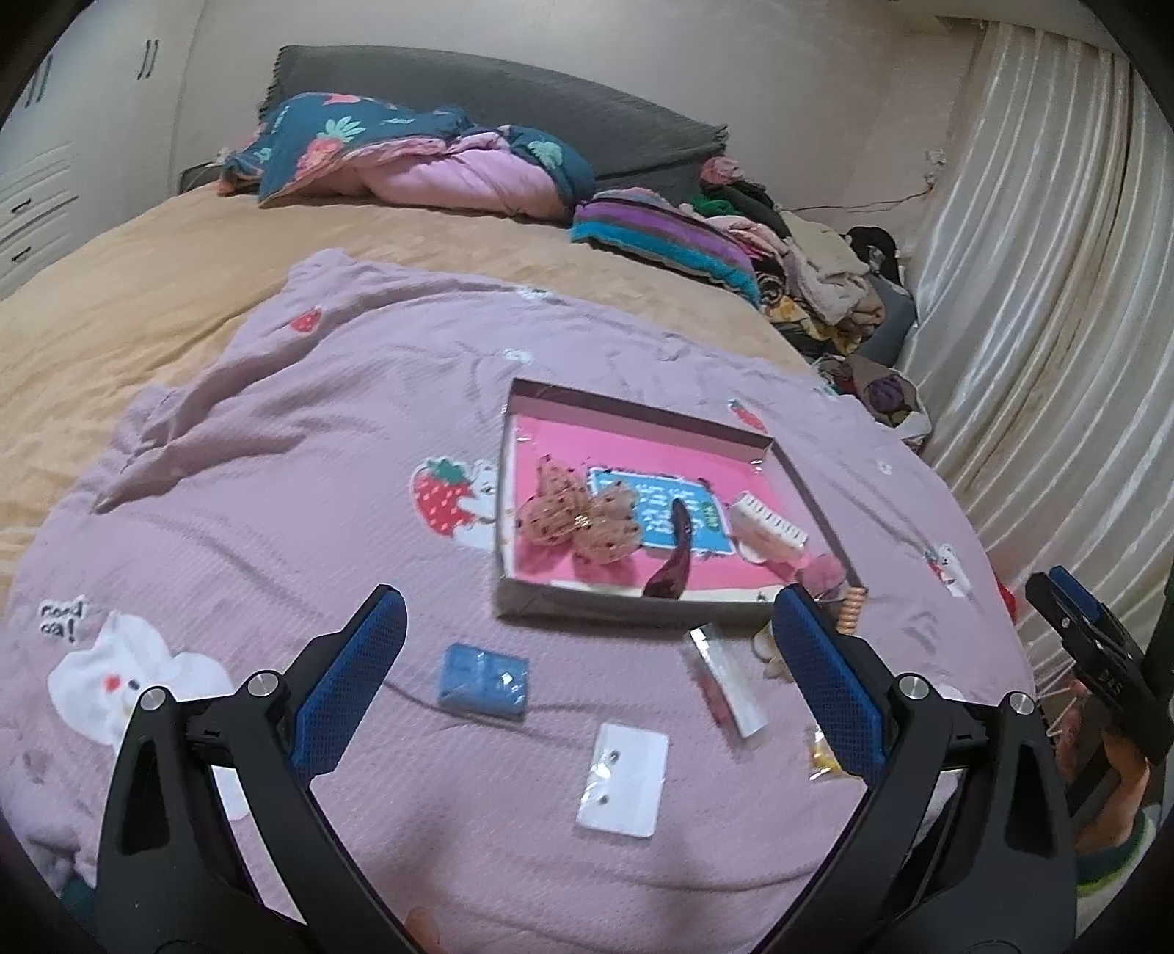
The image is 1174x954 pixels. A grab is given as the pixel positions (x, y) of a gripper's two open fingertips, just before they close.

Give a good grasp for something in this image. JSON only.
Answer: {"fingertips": [[475, 732], [489, 646]]}

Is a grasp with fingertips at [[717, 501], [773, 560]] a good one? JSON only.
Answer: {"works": false, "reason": "finger_hits_object"}

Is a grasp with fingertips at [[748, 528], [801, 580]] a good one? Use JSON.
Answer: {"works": false, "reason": "finger_hits_object"}

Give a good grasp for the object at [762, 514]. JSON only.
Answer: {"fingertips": [[718, 512], [795, 569]]}

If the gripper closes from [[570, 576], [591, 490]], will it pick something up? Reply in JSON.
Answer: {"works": true}

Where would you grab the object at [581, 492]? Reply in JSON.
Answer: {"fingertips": [[508, 522], [631, 557]]}

